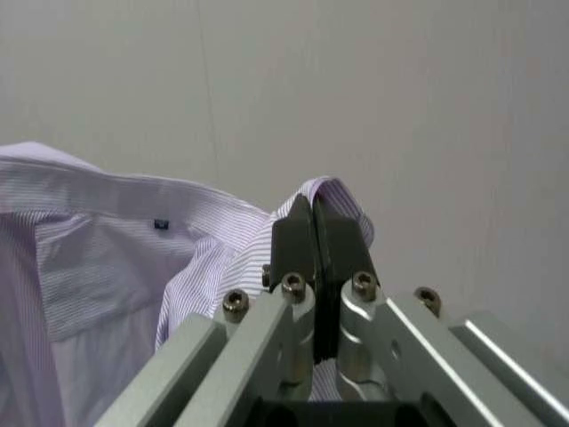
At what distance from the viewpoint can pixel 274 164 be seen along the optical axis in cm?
55.9

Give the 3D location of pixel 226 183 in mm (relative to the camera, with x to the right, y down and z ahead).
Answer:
(-118, -51, 622)

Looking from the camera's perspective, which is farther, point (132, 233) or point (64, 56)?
point (64, 56)

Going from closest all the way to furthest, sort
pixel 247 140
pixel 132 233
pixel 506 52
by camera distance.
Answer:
pixel 132 233 → pixel 506 52 → pixel 247 140

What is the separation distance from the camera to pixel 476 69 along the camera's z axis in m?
0.39

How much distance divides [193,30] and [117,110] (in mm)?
275

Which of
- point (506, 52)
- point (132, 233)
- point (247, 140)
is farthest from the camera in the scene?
point (247, 140)

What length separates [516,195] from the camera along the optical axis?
1.348 feet

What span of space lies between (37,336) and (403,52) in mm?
497

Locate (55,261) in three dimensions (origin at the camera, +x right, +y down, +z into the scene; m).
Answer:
(-0.188, 0.029, 0.238)

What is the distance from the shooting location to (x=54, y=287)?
0.24 metres

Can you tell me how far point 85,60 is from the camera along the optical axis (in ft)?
2.28

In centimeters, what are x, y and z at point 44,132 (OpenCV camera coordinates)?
(-69.0, -18.2, 83.6)

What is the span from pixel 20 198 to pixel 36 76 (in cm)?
77.8

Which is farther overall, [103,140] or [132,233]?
[103,140]

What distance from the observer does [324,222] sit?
4.89 inches

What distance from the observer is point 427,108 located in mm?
429

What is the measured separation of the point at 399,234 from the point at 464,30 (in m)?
0.24

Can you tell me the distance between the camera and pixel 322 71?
0.48 meters

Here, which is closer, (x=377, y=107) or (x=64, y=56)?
(x=377, y=107)

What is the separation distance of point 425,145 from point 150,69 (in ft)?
1.84

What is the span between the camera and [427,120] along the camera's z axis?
1.421ft

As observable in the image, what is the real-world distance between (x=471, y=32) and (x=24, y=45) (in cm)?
103.0
